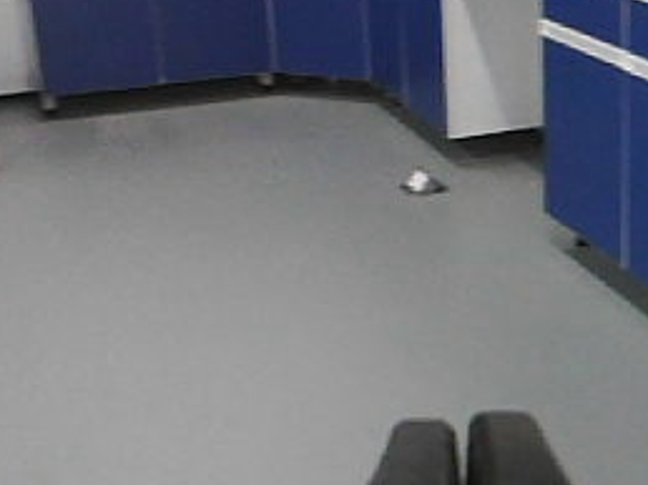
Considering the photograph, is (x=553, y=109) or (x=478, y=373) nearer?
(x=478, y=373)

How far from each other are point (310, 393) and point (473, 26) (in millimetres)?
1467

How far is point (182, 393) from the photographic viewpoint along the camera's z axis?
2.272 m

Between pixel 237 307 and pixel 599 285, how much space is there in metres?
0.758

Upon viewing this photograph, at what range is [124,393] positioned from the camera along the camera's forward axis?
229.0 centimetres

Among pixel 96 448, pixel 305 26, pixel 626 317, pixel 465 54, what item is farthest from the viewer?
pixel 305 26

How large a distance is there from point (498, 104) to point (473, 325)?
3.774 feet

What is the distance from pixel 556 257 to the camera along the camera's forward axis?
2721mm

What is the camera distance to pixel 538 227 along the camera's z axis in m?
2.894

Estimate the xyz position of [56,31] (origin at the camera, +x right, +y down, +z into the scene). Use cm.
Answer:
(-86.6, -69.2, 415.5)

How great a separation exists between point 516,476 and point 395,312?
7.955ft

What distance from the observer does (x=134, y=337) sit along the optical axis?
2516mm

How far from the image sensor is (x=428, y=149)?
3.567 m

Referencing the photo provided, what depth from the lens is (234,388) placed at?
89.70 inches

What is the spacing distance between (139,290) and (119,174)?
909 mm

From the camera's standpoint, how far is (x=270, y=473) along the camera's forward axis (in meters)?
1.995

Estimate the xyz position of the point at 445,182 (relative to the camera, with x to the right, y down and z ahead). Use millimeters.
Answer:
(324, -161, 3287)

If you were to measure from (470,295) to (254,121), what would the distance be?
1.635m

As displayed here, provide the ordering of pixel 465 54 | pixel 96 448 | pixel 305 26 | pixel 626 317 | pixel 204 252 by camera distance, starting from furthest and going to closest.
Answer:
1. pixel 305 26
2. pixel 465 54
3. pixel 204 252
4. pixel 626 317
5. pixel 96 448

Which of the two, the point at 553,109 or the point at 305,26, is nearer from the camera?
the point at 553,109

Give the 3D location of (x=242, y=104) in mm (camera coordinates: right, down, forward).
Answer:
(-277, -473, 4272)

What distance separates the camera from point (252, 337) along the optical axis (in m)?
2.473

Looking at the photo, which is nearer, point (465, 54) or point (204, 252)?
point (204, 252)
